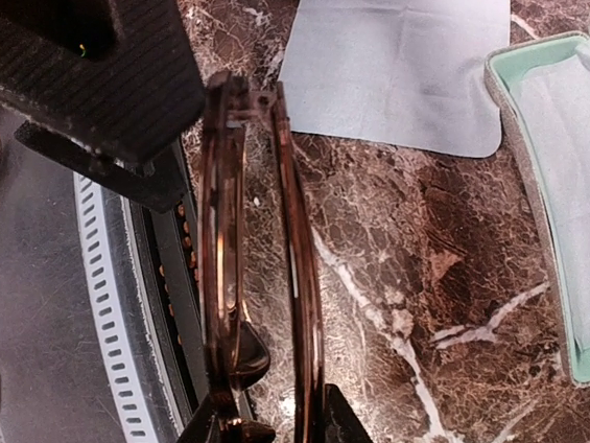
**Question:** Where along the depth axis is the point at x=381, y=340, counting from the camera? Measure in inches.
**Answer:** 6.6 in

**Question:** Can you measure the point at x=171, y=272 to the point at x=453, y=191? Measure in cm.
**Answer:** 17.7 cm

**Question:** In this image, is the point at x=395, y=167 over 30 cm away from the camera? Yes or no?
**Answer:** no

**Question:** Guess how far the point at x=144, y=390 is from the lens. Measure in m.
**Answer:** 0.221 m

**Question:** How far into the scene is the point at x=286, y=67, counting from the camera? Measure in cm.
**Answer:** 20.7 cm

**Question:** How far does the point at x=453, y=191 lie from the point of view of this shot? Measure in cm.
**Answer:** 16.3 cm

